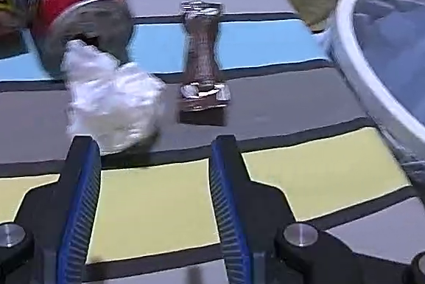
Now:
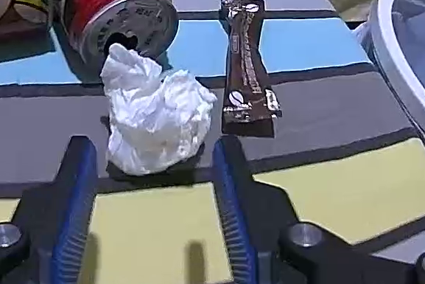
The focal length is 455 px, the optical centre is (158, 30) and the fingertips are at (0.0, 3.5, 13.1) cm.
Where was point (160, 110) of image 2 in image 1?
[110, 95]
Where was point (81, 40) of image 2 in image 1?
[47, 40]
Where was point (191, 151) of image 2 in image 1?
[142, 135]
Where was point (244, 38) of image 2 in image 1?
[200, 38]
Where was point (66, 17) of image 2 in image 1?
[36, 21]
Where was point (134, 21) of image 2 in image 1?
[96, 23]
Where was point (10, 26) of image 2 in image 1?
out of view
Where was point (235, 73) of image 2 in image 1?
[190, 69]
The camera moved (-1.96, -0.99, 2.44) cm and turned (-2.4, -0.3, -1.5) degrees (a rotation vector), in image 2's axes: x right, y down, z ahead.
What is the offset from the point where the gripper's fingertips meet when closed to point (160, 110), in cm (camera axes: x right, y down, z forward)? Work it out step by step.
In image 1: (110, 95)
Lens distortion: small
With the camera's turn undone = (110, 95) rotated by (2.4, 0.3, 1.5) degrees = (111, 74)
Shift in x = 111 - 160 = -49 px
Pixels from centre = 111 - 158 = -47 px
Depth = (focal length · move right - pixels from centre · move ahead) / shift = (455 · (-1.96) - (-47) · 2.44) / (-49) = (-891.8 - (-114.68)) / (-49) = -777.12 / (-49) = 15.9 cm
Right of the camera = (x - centre x) · depth / focal length = (160 - 158) · 15.9 / 455 = 0.1 cm
Down from the camera = (y - centre y) · depth / focal length = (110 - 30) · 15.9 / 455 = 2.8 cm
From the fingertips = (right, down, depth) - fingertips = (0.1, 2.8, 15.9) - (0.0, 3.5, 13.1) = (0.1, -0.7, 2.8) cm
Between the fingers? no
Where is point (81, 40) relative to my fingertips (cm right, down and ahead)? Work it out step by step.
In image 1: (47, 40)
Lens distortion: small
With the camera's turn undone = (47, 40) rotated by (2.4, 0.3, 1.5) degrees = (50, 18)
Shift in x = 50 - 81 = -31 px
Pixels from centre = 50 - 158 = -108 px
Depth = (focal length · move right - pixels from centre · move ahead) / shift = (455 · (-1.96) - (-108) · 2.44) / (-31) = (-891.8 - (-263.52)) / (-31) = -628.28 / (-31) = 20.3 cm
Right of the camera = (x - centre x) · depth / focal length = (81 - 158) · 20.3 / 455 = -3.4 cm
Down from the camera = (y - centre y) · depth / focal length = (40 - 30) · 20.3 / 455 = 0.4 cm
From the fingertips = (right, down, depth) - fingertips = (-3.4, 0.4, 20.3) - (0.0, 3.5, 13.1) = (-3.4, -3.1, 7.2) cm
Between the fingers? no
